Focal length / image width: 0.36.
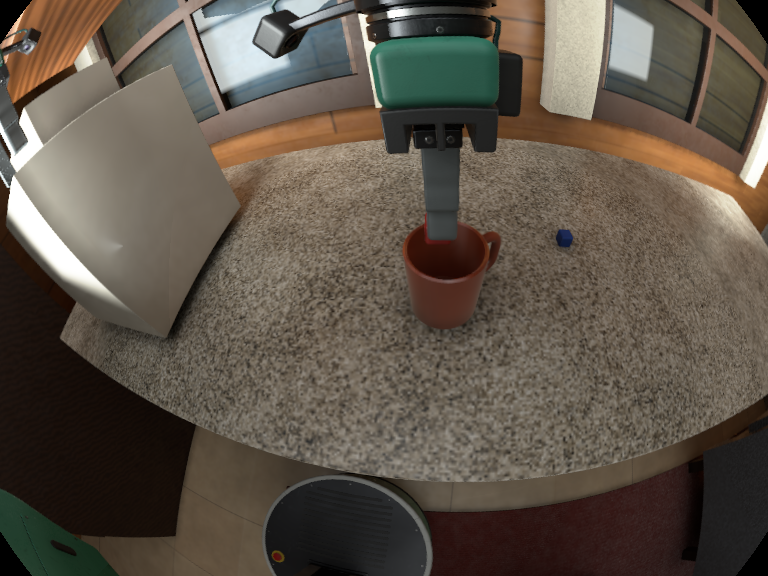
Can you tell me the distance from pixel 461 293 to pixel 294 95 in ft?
3.142

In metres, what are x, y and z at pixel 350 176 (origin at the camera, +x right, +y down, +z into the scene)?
(-0.067, -0.223, 0.516)

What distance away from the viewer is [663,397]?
184 millimetres

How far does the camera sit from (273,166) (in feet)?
2.037

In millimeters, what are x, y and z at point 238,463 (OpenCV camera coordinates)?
(-710, 856, 1014)

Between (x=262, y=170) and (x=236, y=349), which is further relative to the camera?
(x=262, y=170)

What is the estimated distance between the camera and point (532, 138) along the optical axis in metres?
0.832

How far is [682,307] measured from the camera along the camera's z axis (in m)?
0.237

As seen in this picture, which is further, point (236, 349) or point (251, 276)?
point (251, 276)

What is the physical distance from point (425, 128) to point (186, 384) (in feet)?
1.303

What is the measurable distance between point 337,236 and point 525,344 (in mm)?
301

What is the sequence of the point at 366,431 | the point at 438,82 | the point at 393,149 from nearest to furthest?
the point at 438,82 → the point at 393,149 → the point at 366,431

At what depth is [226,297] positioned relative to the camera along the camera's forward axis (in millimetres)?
371

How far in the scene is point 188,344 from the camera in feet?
1.079

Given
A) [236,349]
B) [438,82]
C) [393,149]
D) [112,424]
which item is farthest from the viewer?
[112,424]

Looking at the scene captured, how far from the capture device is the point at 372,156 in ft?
1.829

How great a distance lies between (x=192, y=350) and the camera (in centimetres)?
32.2

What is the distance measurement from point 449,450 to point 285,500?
0.831 metres

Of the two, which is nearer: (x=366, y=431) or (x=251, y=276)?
(x=366, y=431)

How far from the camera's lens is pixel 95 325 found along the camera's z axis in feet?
1.302

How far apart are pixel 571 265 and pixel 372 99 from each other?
0.820 meters

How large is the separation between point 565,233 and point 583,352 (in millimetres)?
173

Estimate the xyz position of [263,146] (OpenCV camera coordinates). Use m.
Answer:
(-0.524, -0.615, 1.003)
